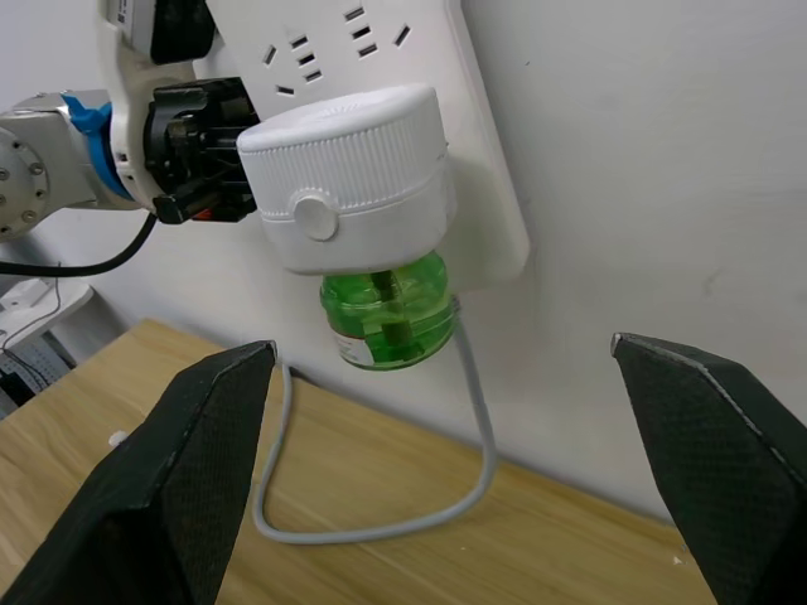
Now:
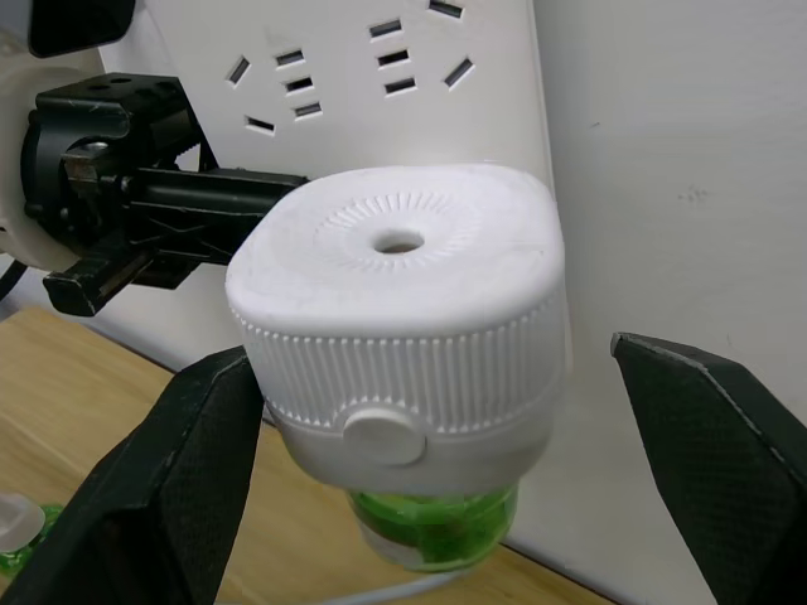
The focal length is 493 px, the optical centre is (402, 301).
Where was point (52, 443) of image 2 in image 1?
hidden
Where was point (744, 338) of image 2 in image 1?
[675, 204]
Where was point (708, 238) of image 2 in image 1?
[624, 123]
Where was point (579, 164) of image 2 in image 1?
[520, 84]
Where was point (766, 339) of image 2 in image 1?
[690, 201]
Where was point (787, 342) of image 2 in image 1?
[706, 199]
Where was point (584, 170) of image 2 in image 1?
[524, 88]
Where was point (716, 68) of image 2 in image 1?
out of view
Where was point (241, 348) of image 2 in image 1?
on the gripper
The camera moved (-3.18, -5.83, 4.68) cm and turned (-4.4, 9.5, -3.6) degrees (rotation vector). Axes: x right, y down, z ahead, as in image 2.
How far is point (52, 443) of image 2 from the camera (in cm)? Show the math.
In image 1: hidden, so can't triangulate
Depth by eye ≈ 35.7 cm
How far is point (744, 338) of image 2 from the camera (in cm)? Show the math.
In image 1: (675, 204)
Lens distortion: small
With the camera's turn undone = (675, 204) rotated by (4.4, -9.5, 3.6) degrees = (586, 187)
Disparity in x = 586 - 744 = -158 px
Pixels from centre = 586 - 402 = 184 px
Depth = (focal length × move right - pixels from centre × move ahead) / disparity = (493 × (-3.18) - 184 × 4.68) / (-158) = (-1567.74 - 861.12) / (-158) = -2428.86 / (-158) = 15.4 cm
